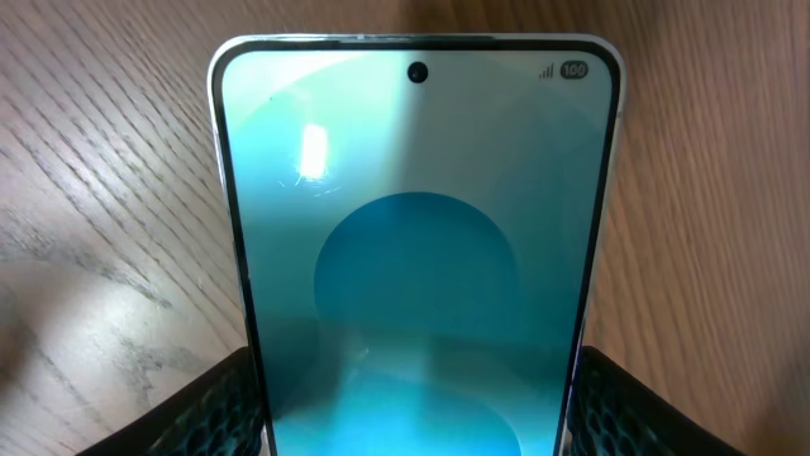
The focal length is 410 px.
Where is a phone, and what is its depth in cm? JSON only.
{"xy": [414, 147], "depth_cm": 7.4}
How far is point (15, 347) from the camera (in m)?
0.196
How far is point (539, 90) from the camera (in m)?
0.071
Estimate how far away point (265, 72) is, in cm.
7.1
